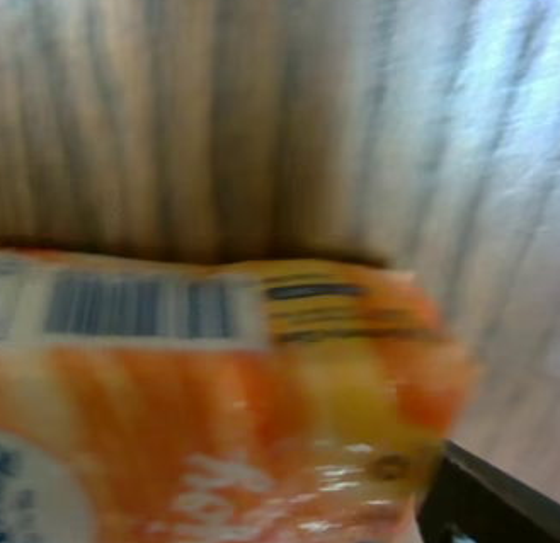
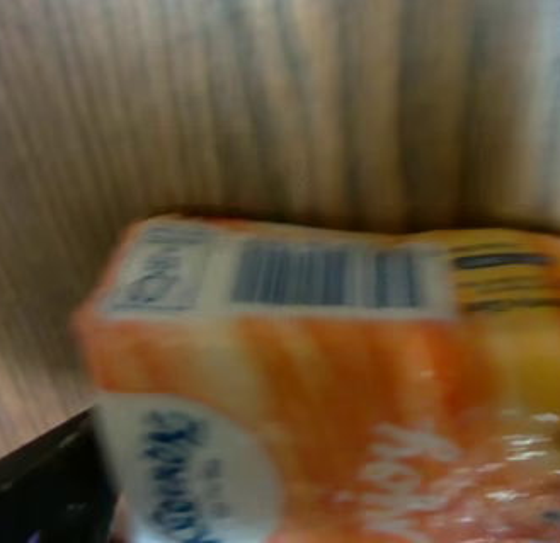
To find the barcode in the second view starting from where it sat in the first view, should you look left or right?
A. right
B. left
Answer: A.
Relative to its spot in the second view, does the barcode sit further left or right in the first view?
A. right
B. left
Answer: B.
